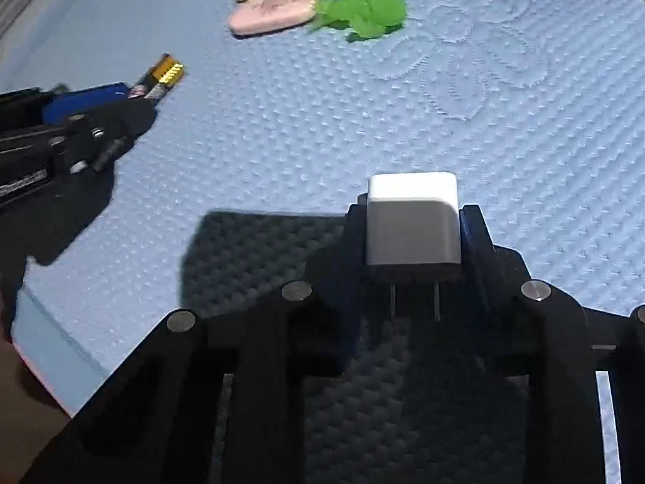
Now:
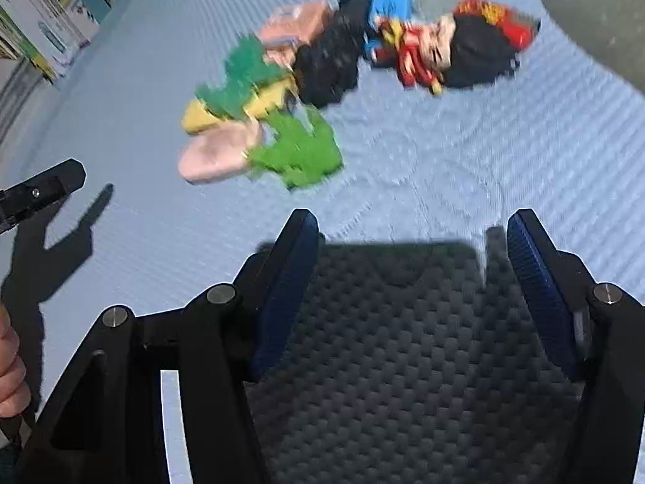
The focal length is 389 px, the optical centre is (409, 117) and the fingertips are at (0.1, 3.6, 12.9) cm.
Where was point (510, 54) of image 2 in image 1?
out of view
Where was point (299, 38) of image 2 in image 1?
out of view
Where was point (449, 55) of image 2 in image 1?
out of view
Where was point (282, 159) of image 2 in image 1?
[348, 10]
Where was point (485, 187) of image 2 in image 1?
[534, 52]
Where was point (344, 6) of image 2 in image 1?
out of view
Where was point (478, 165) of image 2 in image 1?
[527, 36]
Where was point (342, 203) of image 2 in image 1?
[402, 53]
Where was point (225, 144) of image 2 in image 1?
[286, 0]
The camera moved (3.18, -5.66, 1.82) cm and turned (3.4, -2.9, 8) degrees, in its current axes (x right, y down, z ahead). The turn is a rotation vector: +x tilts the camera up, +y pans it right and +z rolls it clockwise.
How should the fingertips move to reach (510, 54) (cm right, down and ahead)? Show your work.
In image 1: out of view, so can't triangulate
Estimated depth ≈ 17.3 cm
Right of the camera = (x - centre x) · depth / focal length = (510 - 409) · 17.3 / 389 = 4.5 cm
Down from the camera = (y - centre y) · depth / focal length = (54 - 117) · 17.3 / 389 = -2.8 cm
Offset = (right, down, depth) - fingertips = (4.5, -2.8, 17.3) - (0.1, 3.6, 12.9) = (4.4, -6.4, 4.4) cm
If I closed now, would that point be between the fingertips? no
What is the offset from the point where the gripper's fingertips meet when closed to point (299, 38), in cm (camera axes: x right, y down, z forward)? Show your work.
In image 1: out of view, so can't triangulate
Estimated depth ≈ 21.3 cm
Right of the camera ≈ -6.3 cm
Down from the camera ≈ -4.5 cm
Offset = (right, down, depth) - fingertips = (-6.3, -4.5, 21.3) - (0.1, 3.6, 12.9) = (-6.4, -8.1, 8.4) cm
If I closed now, would that point be between the fingertips? no
